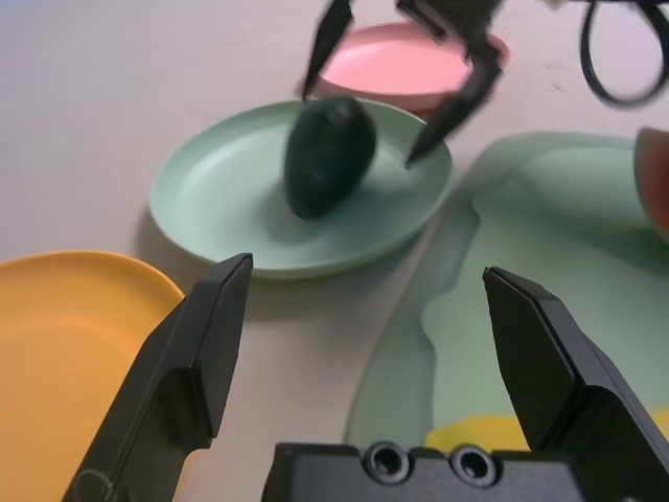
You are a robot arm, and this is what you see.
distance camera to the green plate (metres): 0.28
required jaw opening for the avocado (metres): 0.05
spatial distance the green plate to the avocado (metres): 0.10
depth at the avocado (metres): 0.24
